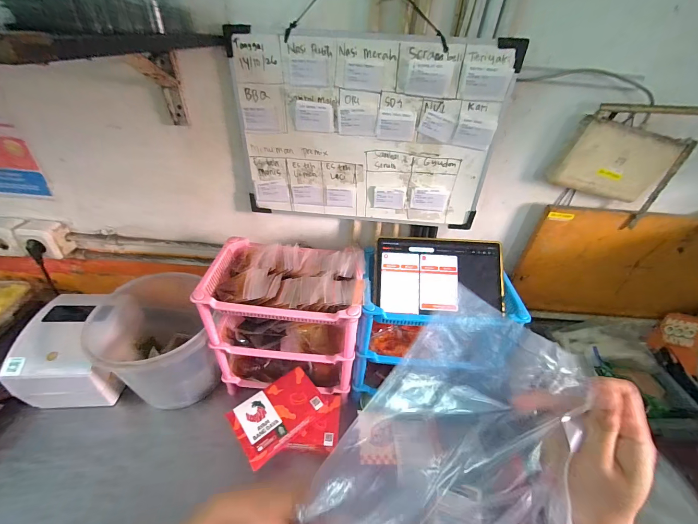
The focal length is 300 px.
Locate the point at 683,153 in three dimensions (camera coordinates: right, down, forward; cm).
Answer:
(65.1, -21.2, 58.1)

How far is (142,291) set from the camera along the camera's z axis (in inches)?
29.93

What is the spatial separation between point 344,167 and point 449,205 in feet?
0.781

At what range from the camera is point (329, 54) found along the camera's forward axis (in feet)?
1.640

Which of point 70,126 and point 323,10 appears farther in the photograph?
point 70,126

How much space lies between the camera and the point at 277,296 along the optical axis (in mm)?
560

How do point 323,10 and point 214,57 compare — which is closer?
point 323,10

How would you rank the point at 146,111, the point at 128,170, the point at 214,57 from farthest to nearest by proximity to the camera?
the point at 128,170
the point at 146,111
the point at 214,57

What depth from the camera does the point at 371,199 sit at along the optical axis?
0.639 meters

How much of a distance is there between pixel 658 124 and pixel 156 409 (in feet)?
4.043

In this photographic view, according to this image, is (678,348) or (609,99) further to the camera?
(678,348)

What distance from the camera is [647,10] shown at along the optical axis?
1.578 feet

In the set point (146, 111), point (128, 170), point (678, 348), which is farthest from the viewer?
point (678, 348)

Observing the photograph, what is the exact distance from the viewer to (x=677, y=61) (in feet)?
1.630

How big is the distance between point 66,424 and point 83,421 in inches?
1.20

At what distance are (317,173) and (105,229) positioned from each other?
0.555 metres

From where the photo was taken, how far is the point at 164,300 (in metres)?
0.816

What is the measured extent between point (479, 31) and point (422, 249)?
1.249 ft

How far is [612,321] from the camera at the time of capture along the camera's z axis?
73.1 centimetres

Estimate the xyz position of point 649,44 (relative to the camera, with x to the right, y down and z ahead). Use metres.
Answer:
(0.504, -0.365, 0.500)

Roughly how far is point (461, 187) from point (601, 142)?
258mm

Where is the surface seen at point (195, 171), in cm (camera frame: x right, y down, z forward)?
(-33.5, -19.7, 65.3)

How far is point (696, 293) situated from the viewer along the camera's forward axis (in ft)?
2.671
